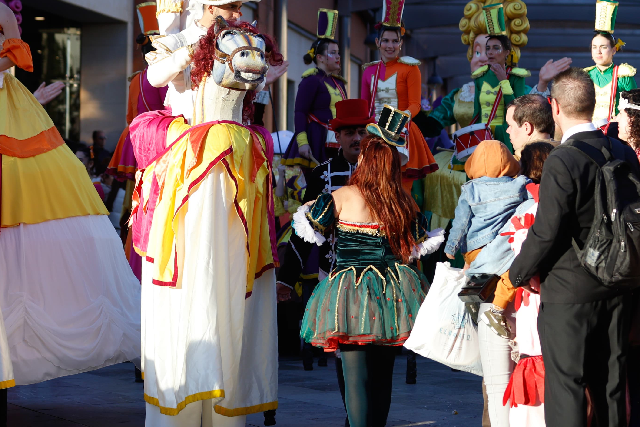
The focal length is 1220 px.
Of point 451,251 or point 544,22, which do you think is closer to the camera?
point 451,251

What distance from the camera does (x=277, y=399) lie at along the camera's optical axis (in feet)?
21.6

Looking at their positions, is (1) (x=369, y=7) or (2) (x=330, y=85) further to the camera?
(1) (x=369, y=7)

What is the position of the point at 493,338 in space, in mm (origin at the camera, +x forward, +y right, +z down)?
(5613, 797, 576)

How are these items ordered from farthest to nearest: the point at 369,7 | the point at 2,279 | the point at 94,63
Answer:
1. the point at 369,7
2. the point at 94,63
3. the point at 2,279

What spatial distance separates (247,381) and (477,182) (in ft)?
4.98

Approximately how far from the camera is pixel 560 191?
4.95m

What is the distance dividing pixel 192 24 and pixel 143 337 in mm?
1595

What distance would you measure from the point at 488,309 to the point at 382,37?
5.10m

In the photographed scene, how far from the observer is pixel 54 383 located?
853 centimetres

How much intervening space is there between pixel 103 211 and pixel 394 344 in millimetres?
2559

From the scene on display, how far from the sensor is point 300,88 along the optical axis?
951 centimetres

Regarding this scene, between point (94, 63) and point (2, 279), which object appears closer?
point (2, 279)

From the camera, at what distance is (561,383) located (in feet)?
16.6

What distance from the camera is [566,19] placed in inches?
1071

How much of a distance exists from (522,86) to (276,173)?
7.82 feet

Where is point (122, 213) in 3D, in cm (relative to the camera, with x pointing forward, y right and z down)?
(1010, -164, 0)

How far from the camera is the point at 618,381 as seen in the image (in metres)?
5.16

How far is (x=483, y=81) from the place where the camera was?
10.0 metres

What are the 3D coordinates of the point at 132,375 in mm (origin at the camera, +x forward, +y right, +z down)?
(9215, -1422, 1230)

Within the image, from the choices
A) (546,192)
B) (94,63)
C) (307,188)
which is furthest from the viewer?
(94,63)

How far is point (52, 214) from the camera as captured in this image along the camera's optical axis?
23.3ft

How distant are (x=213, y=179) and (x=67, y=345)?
1706 millimetres
